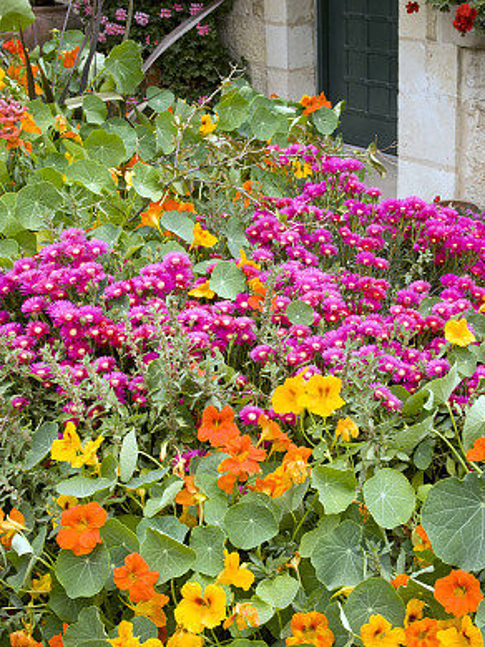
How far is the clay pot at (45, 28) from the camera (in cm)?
551.2
